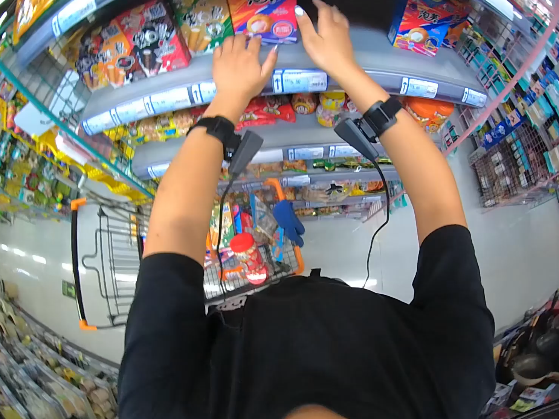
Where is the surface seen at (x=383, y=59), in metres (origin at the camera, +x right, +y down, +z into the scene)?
(0.213, -0.301, 0.362)

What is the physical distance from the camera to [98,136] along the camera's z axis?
438 mm

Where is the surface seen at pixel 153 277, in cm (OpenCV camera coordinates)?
(-12.5, 6.8, 20.1)

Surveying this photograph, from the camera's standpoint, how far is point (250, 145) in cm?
32.7

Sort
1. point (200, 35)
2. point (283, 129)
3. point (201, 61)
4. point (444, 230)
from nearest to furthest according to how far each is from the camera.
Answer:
1. point (444, 230)
2. point (200, 35)
3. point (201, 61)
4. point (283, 129)

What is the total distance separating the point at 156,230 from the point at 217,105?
0.196 meters

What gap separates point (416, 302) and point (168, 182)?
12.63 inches

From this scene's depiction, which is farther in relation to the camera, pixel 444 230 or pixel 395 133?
pixel 395 133

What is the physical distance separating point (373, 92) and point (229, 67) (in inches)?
8.43

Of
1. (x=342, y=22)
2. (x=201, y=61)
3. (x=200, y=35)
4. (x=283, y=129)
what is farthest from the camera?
(x=283, y=129)

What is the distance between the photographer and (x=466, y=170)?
4.933ft

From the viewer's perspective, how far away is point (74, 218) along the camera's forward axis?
23.65 inches

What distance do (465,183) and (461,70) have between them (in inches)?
64.14

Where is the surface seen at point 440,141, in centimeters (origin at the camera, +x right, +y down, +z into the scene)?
(52.0, -21.5, 59.3)

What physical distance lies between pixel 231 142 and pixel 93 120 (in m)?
0.349

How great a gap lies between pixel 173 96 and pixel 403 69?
44.4 centimetres

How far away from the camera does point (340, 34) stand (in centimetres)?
24.4

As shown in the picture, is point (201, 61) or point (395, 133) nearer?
point (395, 133)

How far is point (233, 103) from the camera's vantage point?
305mm

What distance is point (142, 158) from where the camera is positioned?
60.6cm

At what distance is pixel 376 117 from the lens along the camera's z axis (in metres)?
0.261

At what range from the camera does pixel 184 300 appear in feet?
0.677

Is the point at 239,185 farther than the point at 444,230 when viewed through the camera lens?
Yes
